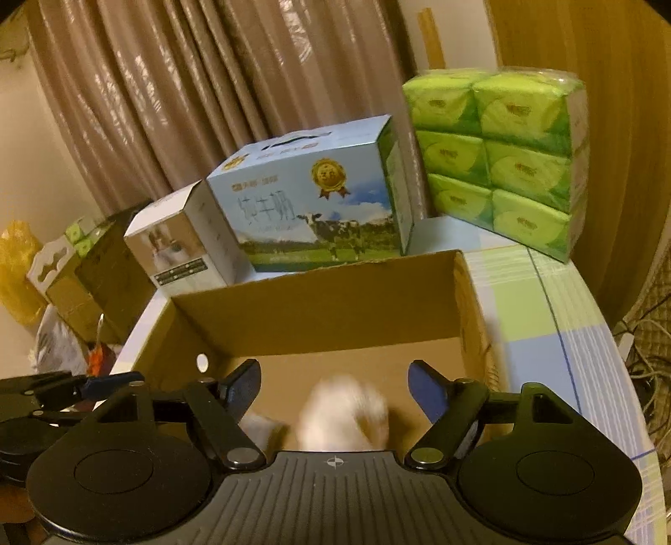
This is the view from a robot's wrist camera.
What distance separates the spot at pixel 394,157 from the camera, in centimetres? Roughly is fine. about 38 centimetres
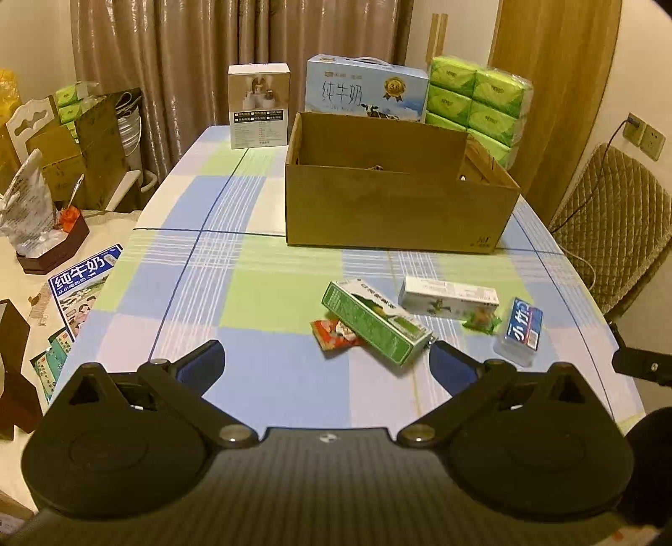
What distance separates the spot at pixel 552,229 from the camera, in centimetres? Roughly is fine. about 90 centimetres
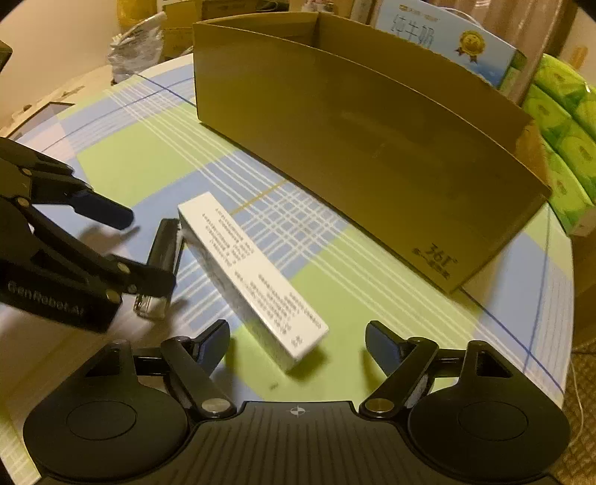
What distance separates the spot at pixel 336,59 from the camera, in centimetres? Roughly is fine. about 14 centimetres
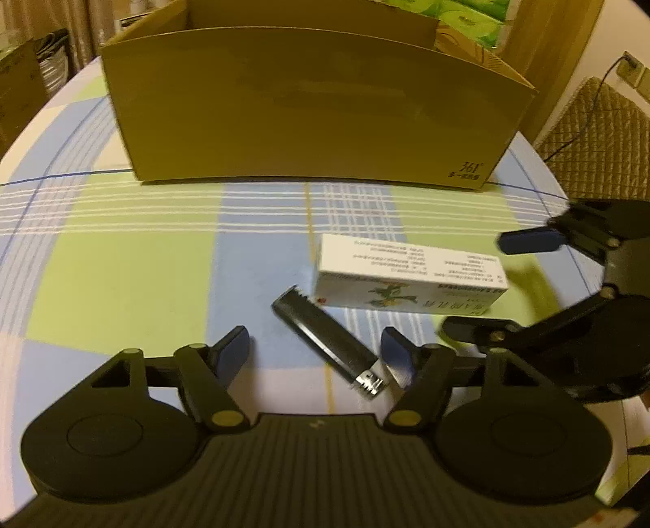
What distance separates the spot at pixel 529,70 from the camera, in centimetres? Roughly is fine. about 56 centimetres
